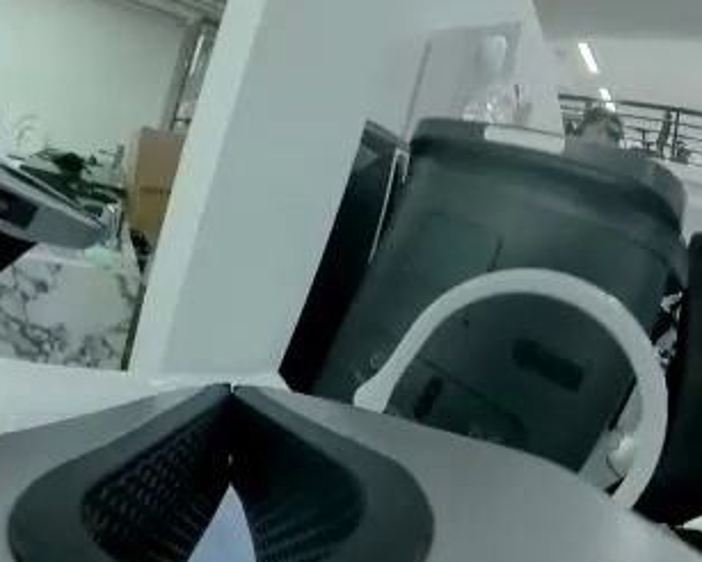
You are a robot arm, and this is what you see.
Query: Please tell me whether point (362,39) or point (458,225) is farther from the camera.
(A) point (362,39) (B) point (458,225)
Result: B
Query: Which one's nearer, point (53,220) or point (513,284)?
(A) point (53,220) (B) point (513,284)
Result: A
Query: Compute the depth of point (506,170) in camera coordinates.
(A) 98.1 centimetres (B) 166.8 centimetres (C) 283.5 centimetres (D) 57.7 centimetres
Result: D
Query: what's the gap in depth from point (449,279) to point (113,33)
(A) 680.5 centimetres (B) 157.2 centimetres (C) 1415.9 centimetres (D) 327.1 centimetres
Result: B
